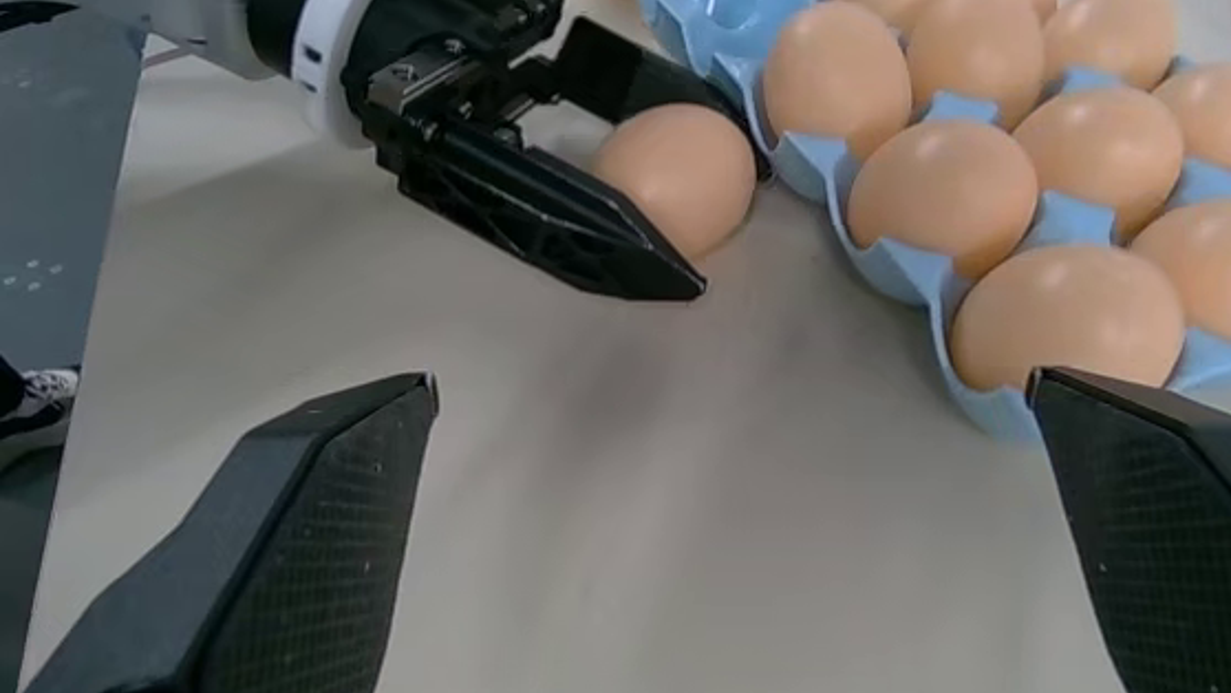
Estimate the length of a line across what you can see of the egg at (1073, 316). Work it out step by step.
Real size ~ 4.9 cm
Opposite edges: (953, 320), (1180, 313)
Size in pixels = sqrt((1180 - 953)**2 + (320 - 313)**2) = 227 px
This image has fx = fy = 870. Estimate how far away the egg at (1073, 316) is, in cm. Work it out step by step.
Distance = focal length * real size / size in pixels = 870 * 4.9 / 227 = 18.8 cm
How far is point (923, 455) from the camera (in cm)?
21.0
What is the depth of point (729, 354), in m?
0.231
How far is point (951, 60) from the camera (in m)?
0.259
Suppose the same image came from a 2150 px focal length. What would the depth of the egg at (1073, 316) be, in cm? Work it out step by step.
Distance = focal length * real size / size in pixels = 2150 * 4.9 / 227 = 46.4 cm
